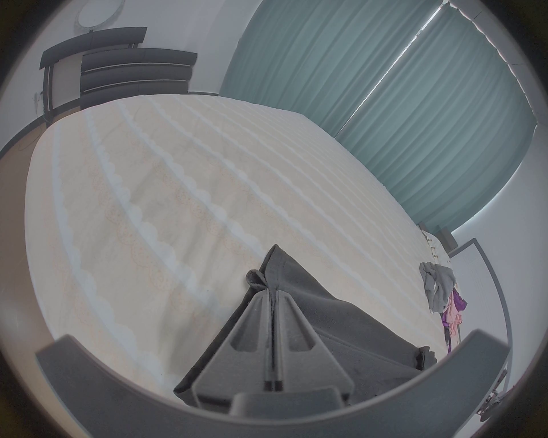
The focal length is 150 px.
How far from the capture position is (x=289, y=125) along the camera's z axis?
603 mm

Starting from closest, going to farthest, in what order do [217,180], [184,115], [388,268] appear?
[217,180] → [184,115] → [388,268]

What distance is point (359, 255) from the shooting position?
26.2cm

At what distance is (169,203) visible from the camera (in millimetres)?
146

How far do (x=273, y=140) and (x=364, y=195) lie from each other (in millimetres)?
389

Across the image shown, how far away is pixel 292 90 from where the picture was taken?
1244 mm

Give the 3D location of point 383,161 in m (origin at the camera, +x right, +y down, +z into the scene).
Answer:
(1.062, -0.557, 1.176)

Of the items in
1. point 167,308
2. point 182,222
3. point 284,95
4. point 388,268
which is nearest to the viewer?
point 167,308

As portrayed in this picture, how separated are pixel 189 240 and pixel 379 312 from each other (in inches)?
12.37

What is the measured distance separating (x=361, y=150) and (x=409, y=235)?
99.7 centimetres

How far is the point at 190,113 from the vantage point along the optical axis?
0.915ft

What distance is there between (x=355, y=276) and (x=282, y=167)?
0.255 metres

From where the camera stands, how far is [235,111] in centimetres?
40.5

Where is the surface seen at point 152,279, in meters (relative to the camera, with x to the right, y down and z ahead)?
(-0.102, 0.051, 0.099)

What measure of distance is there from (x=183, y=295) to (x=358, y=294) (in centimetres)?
24.0

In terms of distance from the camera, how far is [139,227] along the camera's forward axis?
0.114 m

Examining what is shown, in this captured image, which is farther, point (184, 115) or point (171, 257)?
point (184, 115)

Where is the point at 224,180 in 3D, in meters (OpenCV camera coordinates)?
(-0.071, -0.057, 0.207)

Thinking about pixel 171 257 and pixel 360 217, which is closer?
pixel 171 257

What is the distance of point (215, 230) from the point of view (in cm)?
15.9

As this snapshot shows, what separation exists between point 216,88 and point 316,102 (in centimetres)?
133.2

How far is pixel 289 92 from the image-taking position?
1.270m

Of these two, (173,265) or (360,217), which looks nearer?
(173,265)
